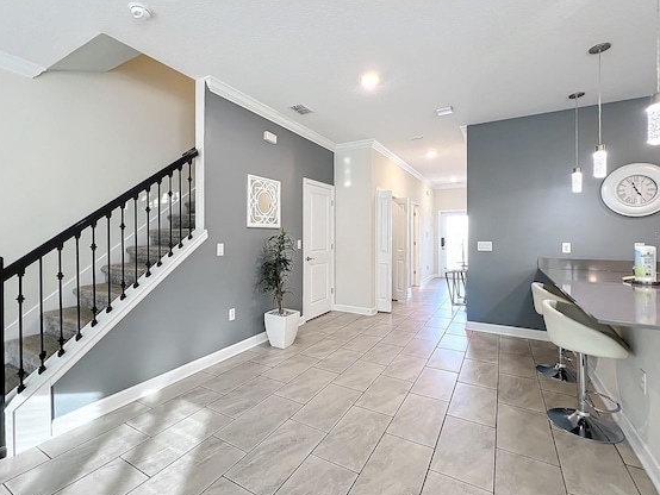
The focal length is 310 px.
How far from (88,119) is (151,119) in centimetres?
69

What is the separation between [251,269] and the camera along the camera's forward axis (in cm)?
362

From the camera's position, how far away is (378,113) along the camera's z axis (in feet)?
12.6

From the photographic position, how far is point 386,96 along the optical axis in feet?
11.0

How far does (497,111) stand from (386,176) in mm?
2116

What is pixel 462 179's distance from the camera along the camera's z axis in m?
8.47

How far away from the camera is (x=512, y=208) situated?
4129 mm

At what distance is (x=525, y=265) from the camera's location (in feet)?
13.4

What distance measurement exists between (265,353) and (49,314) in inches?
78.0

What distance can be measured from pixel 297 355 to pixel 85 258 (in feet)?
7.84

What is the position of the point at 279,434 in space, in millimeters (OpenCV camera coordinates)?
(-335, 1217, 2065)

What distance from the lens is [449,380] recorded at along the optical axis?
9.47ft

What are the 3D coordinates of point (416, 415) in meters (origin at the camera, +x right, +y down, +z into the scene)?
(0.62, 1.21, 2.32)

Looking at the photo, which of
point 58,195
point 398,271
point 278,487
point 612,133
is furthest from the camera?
point 398,271

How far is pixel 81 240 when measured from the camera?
2999mm

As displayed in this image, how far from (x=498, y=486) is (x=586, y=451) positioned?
2.38 feet

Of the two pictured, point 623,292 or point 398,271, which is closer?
point 623,292

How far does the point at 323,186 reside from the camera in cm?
496

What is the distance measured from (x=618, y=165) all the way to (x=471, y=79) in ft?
6.94

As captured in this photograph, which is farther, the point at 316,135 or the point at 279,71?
the point at 316,135

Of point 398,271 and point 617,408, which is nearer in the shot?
point 617,408

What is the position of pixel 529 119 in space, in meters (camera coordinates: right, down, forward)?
(2.53, -1.64, 4.01)

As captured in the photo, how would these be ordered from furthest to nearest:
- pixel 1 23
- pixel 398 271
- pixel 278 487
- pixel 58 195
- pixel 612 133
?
pixel 398 271 → pixel 612 133 → pixel 58 195 → pixel 1 23 → pixel 278 487
